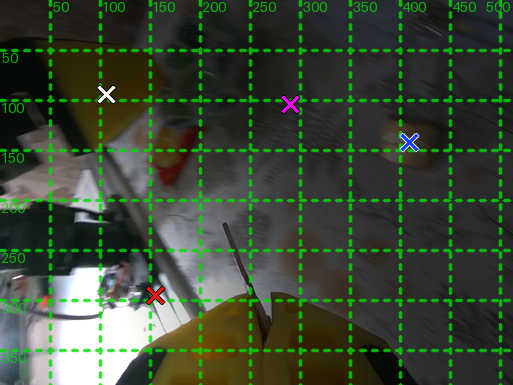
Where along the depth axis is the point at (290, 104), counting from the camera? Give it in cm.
26.4
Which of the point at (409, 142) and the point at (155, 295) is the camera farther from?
point at (155, 295)
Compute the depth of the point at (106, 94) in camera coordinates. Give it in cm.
15.5
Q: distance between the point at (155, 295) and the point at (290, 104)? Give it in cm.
27.5
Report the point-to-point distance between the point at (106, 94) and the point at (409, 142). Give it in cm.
16.1
